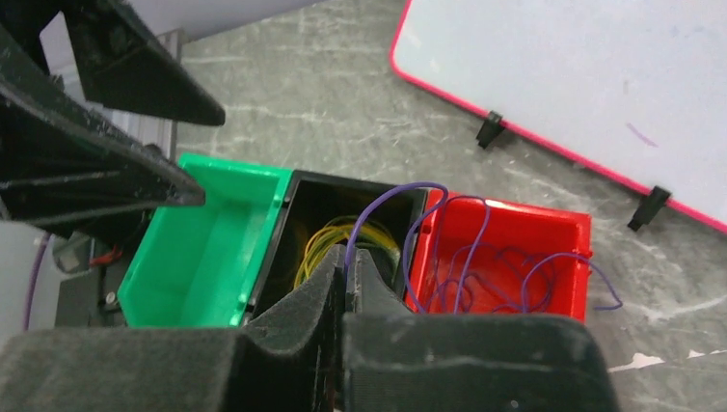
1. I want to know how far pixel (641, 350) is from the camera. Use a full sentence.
The photo places pixel (641, 350) at a depth of 12.8 in.
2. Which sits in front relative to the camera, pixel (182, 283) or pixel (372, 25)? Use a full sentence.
In the depth comparison of pixel (182, 283) and pixel (372, 25), the closer one is pixel (182, 283).
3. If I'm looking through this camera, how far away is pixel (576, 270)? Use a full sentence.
The estimated depth of pixel (576, 270) from the camera is 11.3 in.
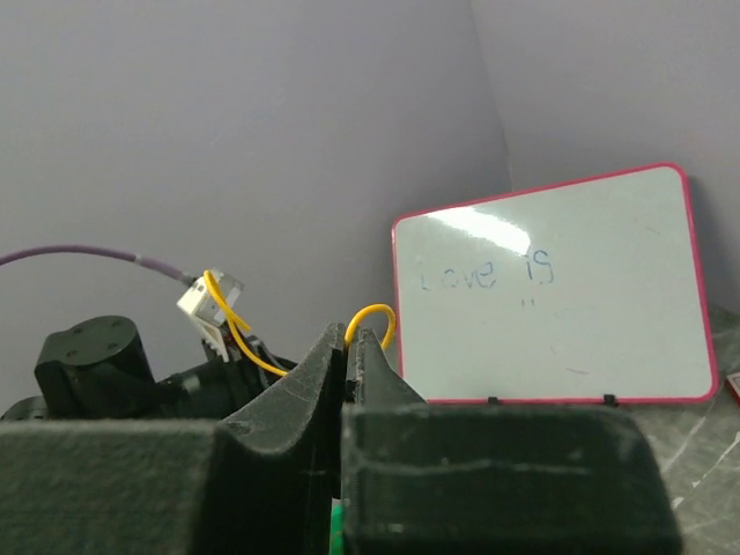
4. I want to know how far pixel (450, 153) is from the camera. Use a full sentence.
The photo places pixel (450, 153) at a depth of 34.7 in.
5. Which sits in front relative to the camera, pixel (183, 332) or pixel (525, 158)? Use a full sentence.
In the depth comparison of pixel (183, 332) and pixel (525, 158), the closer one is pixel (183, 332).
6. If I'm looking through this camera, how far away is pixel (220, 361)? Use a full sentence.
The estimated depth of pixel (220, 361) from the camera is 16.9 in.
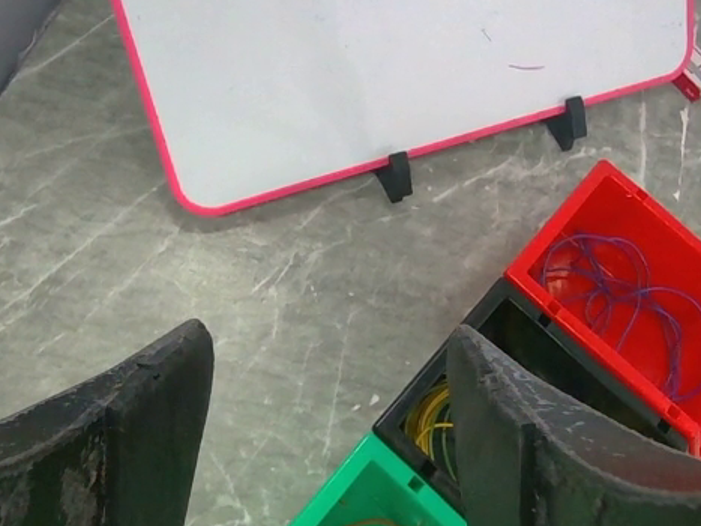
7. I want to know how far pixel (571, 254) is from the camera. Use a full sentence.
The photo places pixel (571, 254) at a depth of 18.8 in.
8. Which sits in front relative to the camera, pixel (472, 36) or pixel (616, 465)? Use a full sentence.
In the depth comparison of pixel (472, 36) and pixel (616, 465), the closer one is pixel (616, 465).
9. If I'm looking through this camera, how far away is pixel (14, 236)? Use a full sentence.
The estimated depth of pixel (14, 236) from the camera is 16.3 in.
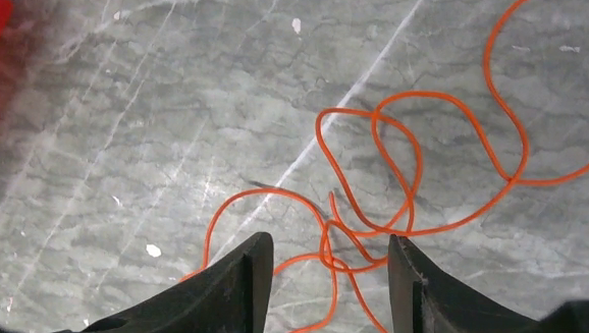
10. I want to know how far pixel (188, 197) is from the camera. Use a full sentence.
The photo places pixel (188, 197) at a depth of 8.5 in.
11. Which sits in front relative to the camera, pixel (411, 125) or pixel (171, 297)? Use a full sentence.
In the depth comparison of pixel (411, 125) and pixel (171, 297), the closer one is pixel (171, 297).
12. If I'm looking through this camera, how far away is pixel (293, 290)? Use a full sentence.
The estimated depth of pixel (293, 290) from the camera is 8.4 in.
